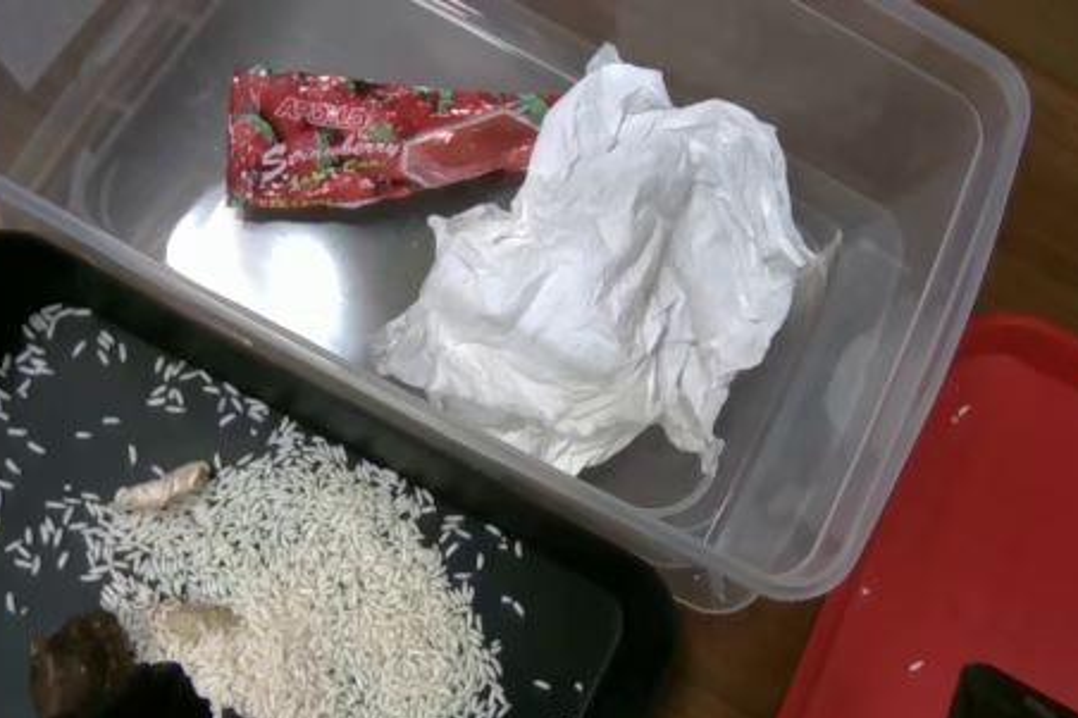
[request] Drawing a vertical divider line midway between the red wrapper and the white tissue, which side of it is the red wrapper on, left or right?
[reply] left
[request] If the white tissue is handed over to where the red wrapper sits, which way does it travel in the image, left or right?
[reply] left
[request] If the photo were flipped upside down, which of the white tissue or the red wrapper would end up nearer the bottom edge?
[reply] the red wrapper
